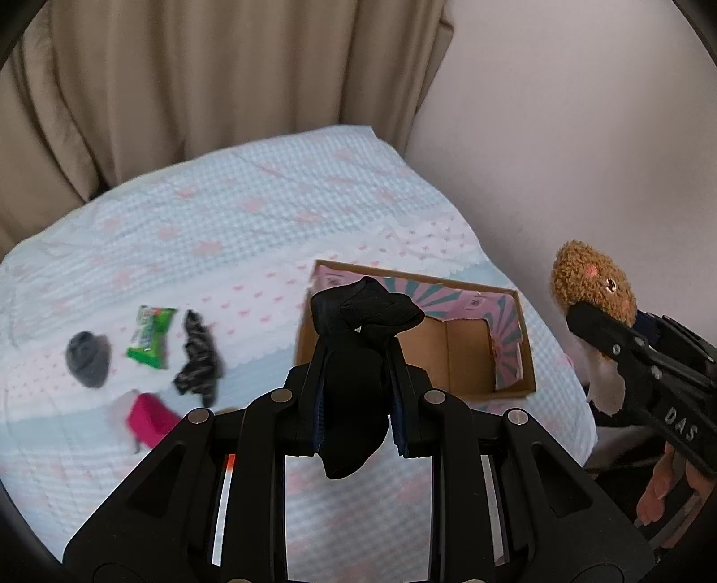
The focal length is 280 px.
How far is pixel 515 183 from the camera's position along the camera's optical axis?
0.55 m

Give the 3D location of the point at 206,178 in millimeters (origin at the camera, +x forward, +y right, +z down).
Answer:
(526, -341, -228)

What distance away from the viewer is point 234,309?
41.9 centimetres

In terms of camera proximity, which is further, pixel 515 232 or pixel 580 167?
pixel 515 232

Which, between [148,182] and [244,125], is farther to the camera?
[244,125]

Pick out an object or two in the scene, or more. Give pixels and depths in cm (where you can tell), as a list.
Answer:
- shallow cardboard box (516, 368)
- plain white wall (582, 133)
- green packet (153, 336): 35.2 cm
- bunched black sock (358, 354): 10.3 cm
- pale blue sheet (251, 215): 50.8 cm
- grey soft ball (88, 353)

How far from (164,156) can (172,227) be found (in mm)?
351

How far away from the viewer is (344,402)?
9.5cm

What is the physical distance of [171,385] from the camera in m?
0.33

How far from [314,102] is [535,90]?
1.963 feet

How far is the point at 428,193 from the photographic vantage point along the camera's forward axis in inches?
24.11

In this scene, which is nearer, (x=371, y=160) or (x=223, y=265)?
(x=223, y=265)

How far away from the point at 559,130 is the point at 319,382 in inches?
24.17

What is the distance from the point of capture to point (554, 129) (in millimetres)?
395

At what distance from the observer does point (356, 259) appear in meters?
0.48

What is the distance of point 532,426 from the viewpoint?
0.06 meters

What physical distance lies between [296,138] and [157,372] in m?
0.62

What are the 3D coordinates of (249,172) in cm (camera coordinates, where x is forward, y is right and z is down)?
(55.5, -24.3, -24.0)
